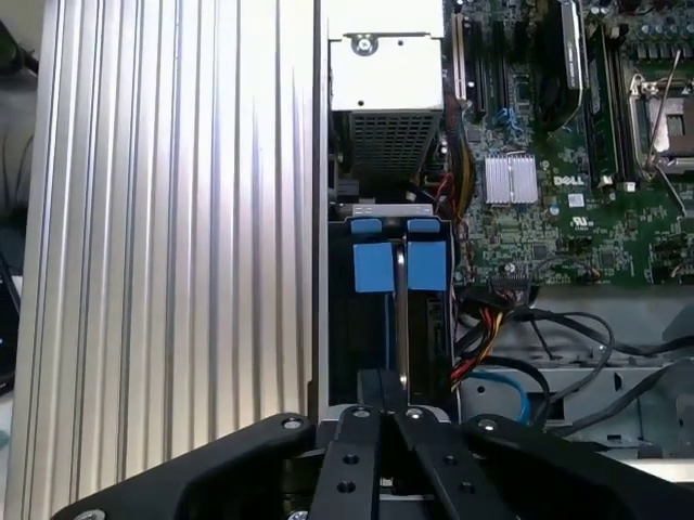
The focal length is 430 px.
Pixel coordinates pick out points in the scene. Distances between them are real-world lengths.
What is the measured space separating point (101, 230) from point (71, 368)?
5.09 inches

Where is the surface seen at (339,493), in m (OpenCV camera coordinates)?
(-0.002, 0.044, 0.081)

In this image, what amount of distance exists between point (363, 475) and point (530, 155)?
0.36 m

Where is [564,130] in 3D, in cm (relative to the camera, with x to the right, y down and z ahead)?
(19.4, -12.0, 38.0)

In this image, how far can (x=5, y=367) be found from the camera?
0.48 metres

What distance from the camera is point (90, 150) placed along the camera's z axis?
0.42 m

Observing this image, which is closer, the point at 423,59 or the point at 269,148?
the point at 423,59

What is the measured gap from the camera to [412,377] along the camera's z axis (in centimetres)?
22.7

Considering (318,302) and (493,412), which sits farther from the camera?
(493,412)

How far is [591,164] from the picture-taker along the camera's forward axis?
14.79 inches

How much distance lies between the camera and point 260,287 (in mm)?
395

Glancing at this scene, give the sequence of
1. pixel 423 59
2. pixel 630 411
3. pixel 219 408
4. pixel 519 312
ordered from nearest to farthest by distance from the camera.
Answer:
pixel 423 59
pixel 630 411
pixel 519 312
pixel 219 408

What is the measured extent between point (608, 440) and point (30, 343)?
47.3 cm

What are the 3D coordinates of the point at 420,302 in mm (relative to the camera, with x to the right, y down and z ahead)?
(39, 20, 232)

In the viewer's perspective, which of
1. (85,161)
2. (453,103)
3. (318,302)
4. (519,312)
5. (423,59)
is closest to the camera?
(318,302)

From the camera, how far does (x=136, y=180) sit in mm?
410

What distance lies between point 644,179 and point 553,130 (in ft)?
0.33

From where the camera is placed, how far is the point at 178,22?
0.43 meters

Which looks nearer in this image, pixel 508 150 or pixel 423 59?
pixel 423 59

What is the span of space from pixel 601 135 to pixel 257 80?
32.2 cm

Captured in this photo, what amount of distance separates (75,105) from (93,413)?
299 millimetres

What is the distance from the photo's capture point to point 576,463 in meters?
0.09

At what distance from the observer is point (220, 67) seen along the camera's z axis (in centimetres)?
42.8
